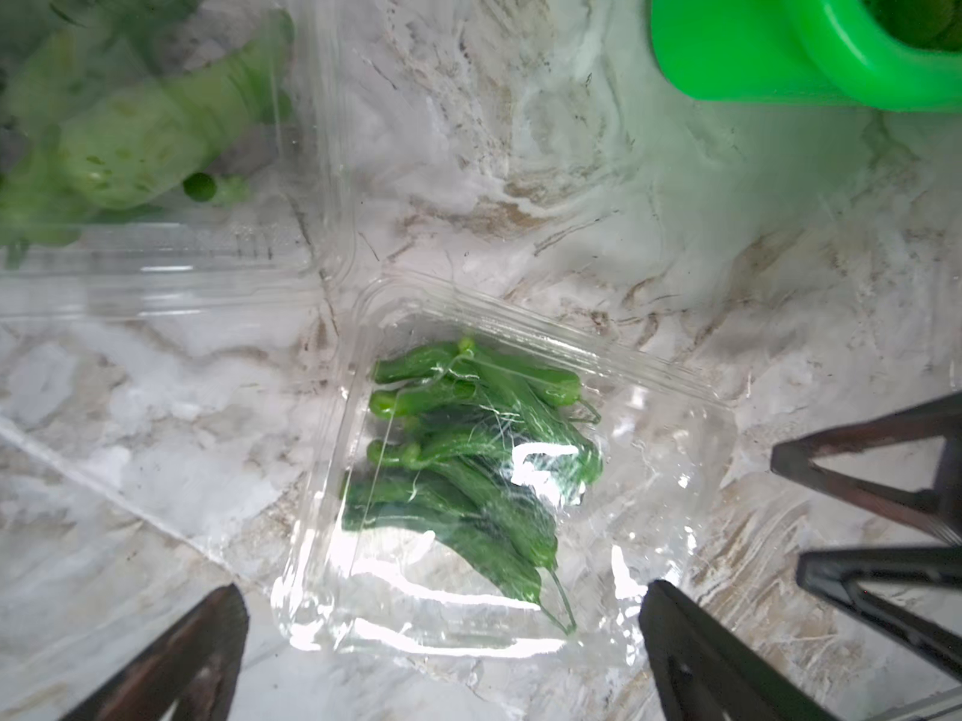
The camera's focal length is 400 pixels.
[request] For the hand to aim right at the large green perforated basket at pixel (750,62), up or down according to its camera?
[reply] To face the large green perforated basket at pixel (750,62) head-on, the arm should shift in its camera frame up.
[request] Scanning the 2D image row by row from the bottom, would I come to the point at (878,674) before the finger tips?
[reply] Yes.
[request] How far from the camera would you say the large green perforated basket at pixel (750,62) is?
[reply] The z-distance from the camera to the large green perforated basket at pixel (750,62) is 16.8 cm.
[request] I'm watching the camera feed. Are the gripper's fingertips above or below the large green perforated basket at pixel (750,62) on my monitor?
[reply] In the picture, the gripper's fingertips are below the large green perforated basket at pixel (750,62).
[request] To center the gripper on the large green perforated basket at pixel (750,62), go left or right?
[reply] To line up with the large green perforated basket at pixel (750,62), the gripper must shift right.
